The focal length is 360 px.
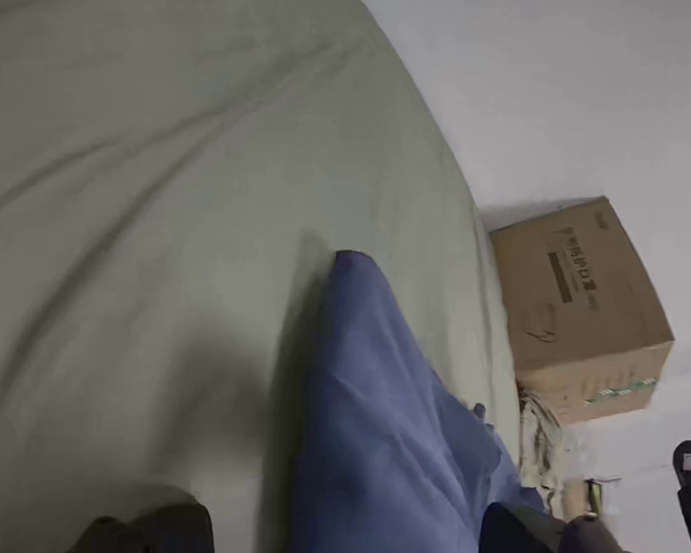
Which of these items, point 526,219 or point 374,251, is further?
point 526,219

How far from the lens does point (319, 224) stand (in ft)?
0.68

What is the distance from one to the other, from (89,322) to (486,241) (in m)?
1.15

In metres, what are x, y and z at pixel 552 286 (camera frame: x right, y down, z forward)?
(0.646, 0.006, 1.012)

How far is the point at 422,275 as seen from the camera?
346 mm

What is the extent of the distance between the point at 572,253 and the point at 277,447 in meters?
1.21

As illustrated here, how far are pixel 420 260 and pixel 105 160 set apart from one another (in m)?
0.30

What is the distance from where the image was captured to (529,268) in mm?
1100

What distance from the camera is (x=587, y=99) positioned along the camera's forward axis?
84.1 centimetres

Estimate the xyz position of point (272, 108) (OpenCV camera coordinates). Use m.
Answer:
(-0.042, -0.102, 0.201)

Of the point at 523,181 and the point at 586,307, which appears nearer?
the point at 586,307

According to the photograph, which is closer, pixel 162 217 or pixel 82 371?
pixel 82 371

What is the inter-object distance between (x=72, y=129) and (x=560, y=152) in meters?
1.25

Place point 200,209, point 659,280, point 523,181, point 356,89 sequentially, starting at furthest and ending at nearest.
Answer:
point 659,280 > point 523,181 > point 356,89 > point 200,209

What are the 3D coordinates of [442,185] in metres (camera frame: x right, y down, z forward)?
(0.173, -0.171, 0.634)

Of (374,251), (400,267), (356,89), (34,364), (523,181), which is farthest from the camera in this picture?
(523,181)

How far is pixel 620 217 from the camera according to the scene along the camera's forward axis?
111.9 centimetres

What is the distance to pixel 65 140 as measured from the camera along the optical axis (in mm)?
88

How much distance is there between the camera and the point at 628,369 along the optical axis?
32.09 inches

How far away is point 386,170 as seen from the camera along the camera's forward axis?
35.2 centimetres

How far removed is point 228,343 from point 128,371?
4.1cm

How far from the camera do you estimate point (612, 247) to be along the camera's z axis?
3.173 feet

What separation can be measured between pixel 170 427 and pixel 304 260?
109 millimetres
